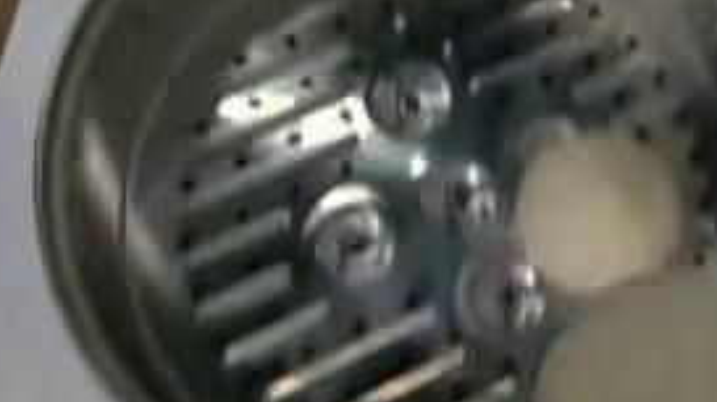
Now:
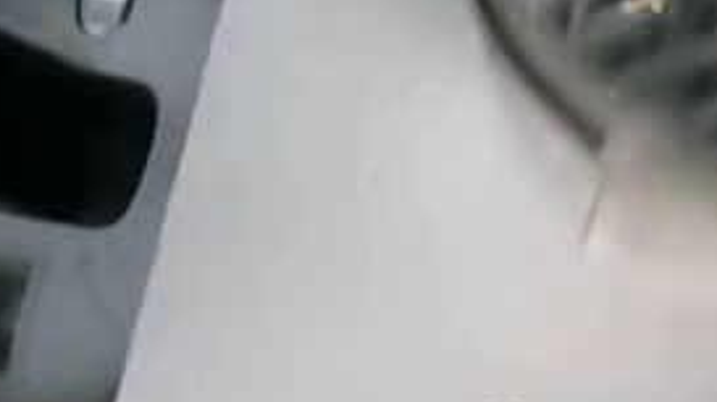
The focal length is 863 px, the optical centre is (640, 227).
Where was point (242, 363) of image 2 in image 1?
out of view
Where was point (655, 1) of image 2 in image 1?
[308, 314]
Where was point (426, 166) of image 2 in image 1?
out of view
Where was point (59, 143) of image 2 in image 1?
out of view
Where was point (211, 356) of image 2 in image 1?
out of view
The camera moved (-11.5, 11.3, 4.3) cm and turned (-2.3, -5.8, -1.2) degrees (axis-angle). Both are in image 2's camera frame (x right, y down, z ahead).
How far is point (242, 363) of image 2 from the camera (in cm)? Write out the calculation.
Same point in image 1: out of view, so can't triangulate
Estimated depth: about 44.3 cm
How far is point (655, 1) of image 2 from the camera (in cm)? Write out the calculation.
Same point in image 1: (308, 314)
Lens distortion: small
With the camera's turn undone = (308, 314) rotated by (2.3, 5.8, 1.2) degrees = (404, 271)
Shift in y = 271 - 1 = 270 px
Pixels from centre = 271 - 227 = 44 px
Depth = (focal length * move down - pixels from centre * move ahead) / shift = (863 * 11.3 - 44 * 4.3) / 270 = (9751.9 - 189.2) / 270 = 9562.7 / 270 = 35.4 cm
